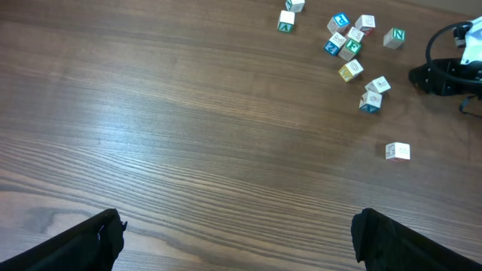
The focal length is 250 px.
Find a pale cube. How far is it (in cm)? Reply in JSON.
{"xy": [397, 150], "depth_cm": 46.1}
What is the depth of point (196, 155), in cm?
45.7
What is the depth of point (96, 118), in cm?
45.9
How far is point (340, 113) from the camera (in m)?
0.51
